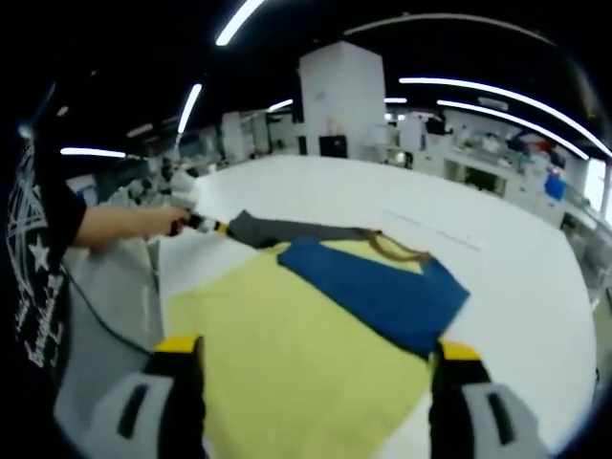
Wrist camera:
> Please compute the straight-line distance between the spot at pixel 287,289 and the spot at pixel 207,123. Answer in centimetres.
546.1
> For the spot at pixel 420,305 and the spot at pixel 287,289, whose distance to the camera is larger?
spot at pixel 287,289
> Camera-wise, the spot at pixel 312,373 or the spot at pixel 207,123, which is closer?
spot at pixel 312,373
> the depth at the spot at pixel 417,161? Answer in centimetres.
196.8
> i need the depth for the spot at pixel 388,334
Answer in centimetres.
22.0
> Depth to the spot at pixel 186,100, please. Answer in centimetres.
295.7
